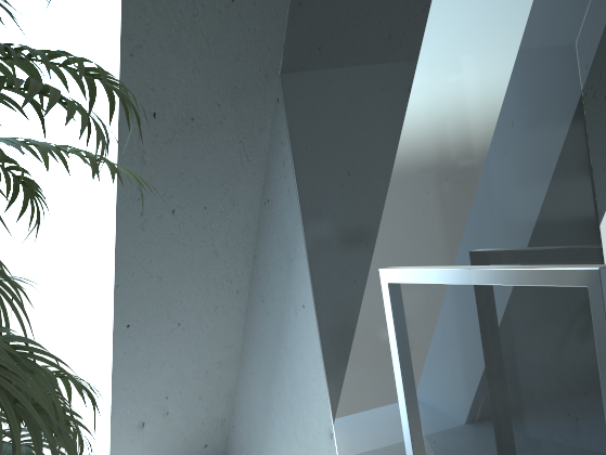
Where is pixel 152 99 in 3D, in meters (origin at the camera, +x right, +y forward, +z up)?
(-0.38, 2.44, 0.32)

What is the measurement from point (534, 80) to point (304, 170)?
921mm

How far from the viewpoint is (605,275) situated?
4.73 ft

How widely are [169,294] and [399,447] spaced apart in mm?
895

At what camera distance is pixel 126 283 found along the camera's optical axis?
2.74 m

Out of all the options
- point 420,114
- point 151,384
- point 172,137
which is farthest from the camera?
point 151,384

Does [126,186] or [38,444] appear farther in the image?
[126,186]

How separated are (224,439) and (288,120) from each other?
1322 millimetres

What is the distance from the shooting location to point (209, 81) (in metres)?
2.49

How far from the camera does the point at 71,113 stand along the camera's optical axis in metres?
1.24

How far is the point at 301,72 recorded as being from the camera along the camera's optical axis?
245cm

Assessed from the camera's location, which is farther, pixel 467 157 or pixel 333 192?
pixel 333 192

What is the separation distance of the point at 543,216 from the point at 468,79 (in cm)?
31

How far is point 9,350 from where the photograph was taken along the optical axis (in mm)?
1051

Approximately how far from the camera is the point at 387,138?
2.14m

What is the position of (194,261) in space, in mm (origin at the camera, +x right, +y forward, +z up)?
(-319, 2810, -100)

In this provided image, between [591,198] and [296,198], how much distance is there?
109 centimetres

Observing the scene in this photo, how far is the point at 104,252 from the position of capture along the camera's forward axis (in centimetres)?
276

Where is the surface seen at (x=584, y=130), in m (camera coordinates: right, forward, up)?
(0.46, 1.61, 0.16)

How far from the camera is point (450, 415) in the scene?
208cm

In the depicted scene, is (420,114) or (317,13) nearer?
(420,114)

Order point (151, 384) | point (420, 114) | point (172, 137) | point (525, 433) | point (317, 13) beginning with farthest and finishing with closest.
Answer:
1. point (151, 384)
2. point (172, 137)
3. point (317, 13)
4. point (420, 114)
5. point (525, 433)

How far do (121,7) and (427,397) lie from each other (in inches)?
44.9
